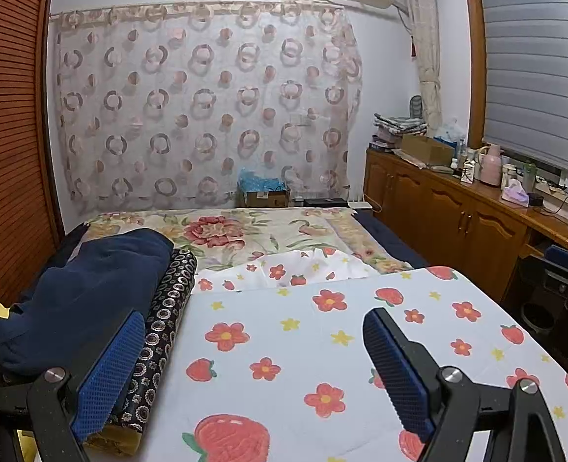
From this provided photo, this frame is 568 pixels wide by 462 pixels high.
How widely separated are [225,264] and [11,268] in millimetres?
756

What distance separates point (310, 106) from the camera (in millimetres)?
1996

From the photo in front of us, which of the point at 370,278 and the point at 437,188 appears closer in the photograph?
the point at 370,278

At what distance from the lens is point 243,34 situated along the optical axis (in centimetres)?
170.1

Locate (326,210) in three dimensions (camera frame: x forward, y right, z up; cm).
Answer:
(159.5, 22.4, 10.9)

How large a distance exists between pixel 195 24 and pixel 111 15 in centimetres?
59.6

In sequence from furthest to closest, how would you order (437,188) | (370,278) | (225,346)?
1. (437,188)
2. (370,278)
3. (225,346)

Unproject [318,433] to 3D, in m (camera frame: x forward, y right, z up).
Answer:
(0.244, 0.038, -0.192)

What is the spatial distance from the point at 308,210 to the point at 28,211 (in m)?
1.292

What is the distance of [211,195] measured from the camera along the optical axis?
206.6cm

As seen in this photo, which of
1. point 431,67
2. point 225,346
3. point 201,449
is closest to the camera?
point 201,449

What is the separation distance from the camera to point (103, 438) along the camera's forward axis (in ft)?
0.615

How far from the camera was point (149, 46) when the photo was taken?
1.575 metres

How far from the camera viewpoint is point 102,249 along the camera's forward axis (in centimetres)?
36.4

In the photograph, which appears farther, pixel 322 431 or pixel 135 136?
pixel 135 136

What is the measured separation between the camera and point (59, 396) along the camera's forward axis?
0.181 ft

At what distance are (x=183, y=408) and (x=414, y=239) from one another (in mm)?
1759

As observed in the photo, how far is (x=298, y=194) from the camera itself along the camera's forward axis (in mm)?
2211

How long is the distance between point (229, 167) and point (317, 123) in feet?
2.274

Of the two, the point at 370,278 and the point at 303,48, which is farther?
the point at 303,48

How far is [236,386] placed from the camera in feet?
0.960

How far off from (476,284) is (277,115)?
1597mm

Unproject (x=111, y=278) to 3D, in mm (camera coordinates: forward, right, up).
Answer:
(304, -194, -55)
